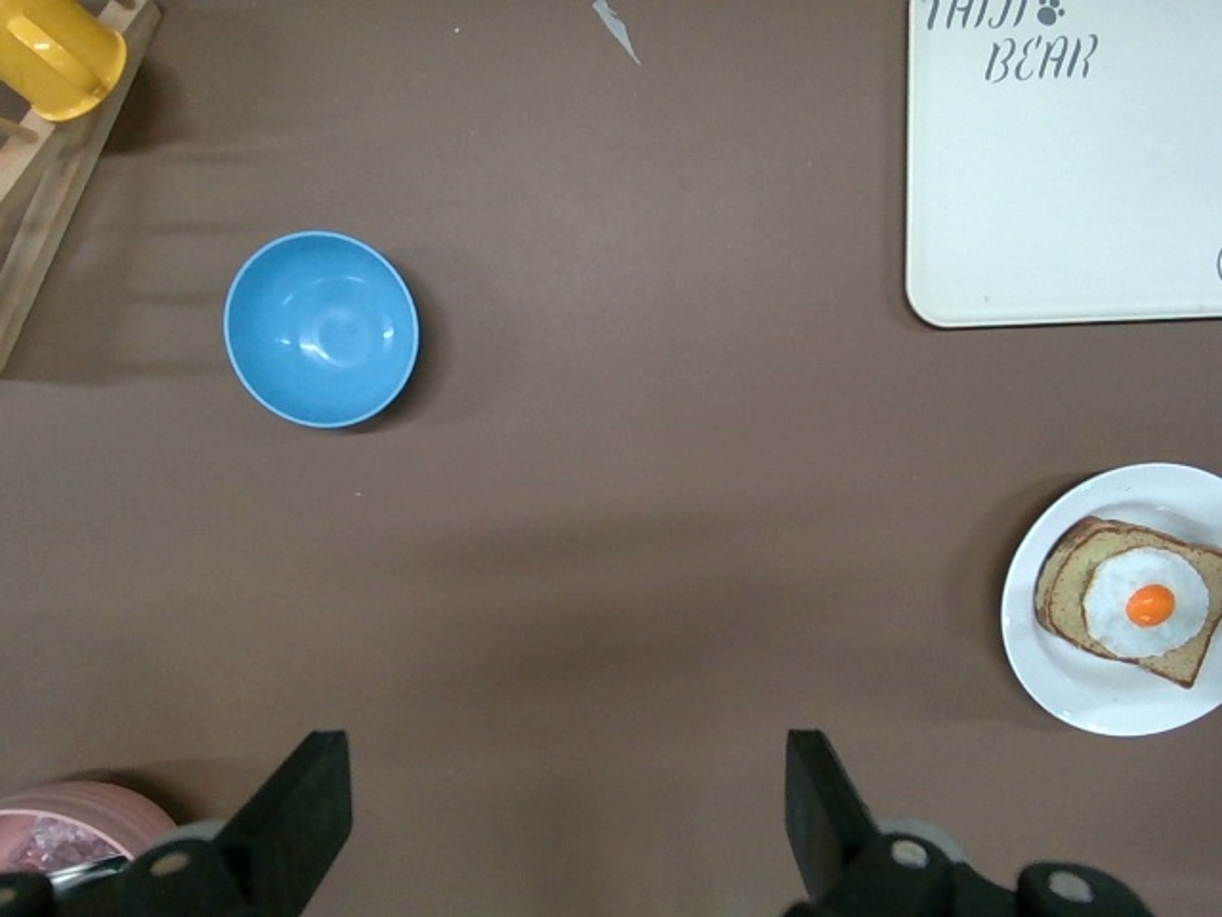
If the camera had to dodge the yellow cup, which way should it dodge, left or right?
right

Reading the image from its right edge, does the yellow cup come later than the fried egg at pixel 1148,597?
yes

If the round blue bowl at pixel 319,314 were pushed a little toward the right edge of the frame, would it get farther from the centre?
no

